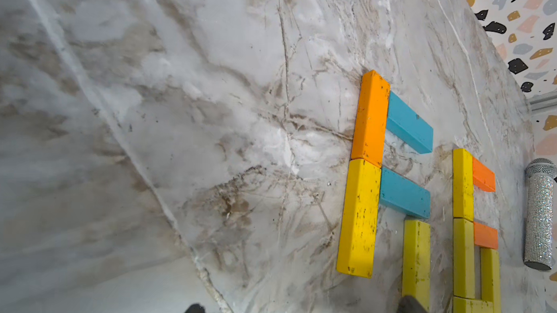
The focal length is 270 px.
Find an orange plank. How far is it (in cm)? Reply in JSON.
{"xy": [375, 89], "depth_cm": 25.8}
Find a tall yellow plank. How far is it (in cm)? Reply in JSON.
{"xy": [364, 175], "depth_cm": 23.2}
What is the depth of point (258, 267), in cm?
17.6
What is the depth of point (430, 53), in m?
0.38
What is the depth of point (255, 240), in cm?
17.7
